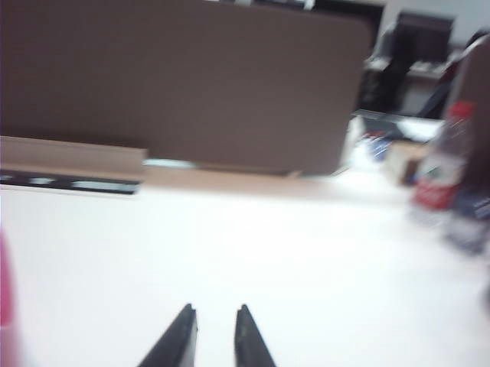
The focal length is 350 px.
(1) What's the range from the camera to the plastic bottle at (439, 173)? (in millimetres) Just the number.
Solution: 620
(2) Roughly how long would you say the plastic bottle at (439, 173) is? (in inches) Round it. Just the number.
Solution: 9
